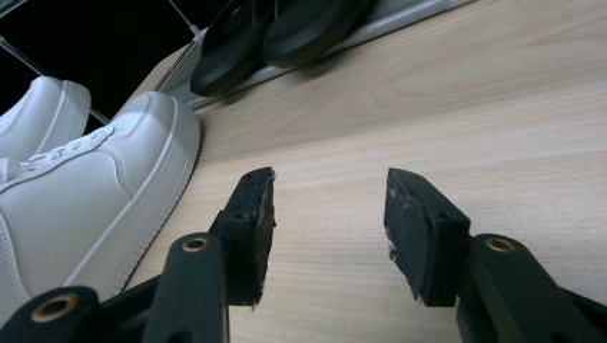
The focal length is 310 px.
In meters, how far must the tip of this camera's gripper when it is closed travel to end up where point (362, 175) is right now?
0.053

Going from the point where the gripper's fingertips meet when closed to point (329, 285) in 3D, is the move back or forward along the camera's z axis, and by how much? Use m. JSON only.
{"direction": "forward", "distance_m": 0.021}

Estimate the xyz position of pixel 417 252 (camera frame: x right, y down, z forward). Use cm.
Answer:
(2.8, 2.0, 7.6)

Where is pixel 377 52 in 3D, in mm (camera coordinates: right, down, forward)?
(53, -85, 220)

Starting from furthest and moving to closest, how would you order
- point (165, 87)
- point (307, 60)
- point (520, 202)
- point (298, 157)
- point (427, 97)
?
point (165, 87)
point (307, 60)
point (298, 157)
point (427, 97)
point (520, 202)

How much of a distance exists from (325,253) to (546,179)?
9.1cm

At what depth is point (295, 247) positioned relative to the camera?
0.155 m

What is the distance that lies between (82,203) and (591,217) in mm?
258

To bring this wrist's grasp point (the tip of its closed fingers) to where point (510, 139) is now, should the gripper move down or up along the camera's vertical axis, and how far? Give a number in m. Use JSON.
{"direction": "up", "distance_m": 0.020}

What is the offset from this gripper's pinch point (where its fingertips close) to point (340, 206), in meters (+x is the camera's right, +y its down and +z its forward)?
(0.010, 0.011, 0.043)

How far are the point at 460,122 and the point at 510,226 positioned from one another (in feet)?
0.186

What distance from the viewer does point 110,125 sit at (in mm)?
265

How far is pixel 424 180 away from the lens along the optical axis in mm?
89

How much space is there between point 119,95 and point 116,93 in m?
0.013

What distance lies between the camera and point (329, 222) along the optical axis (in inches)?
6.04

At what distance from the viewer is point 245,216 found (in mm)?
73

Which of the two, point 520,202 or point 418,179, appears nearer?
point 418,179

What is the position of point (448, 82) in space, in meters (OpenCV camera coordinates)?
(0.078, -0.048, 0.165)

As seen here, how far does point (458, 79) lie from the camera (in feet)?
0.532

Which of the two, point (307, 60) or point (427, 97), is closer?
point (427, 97)

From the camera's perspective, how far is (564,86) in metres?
0.127

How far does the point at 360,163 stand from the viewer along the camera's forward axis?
0.165 meters

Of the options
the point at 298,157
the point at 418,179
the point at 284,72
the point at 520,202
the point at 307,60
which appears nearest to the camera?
the point at 418,179

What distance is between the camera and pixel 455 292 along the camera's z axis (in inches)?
2.84

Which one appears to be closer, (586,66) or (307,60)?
(586,66)

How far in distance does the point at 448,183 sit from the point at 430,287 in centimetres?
7.0

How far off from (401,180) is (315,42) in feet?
0.526
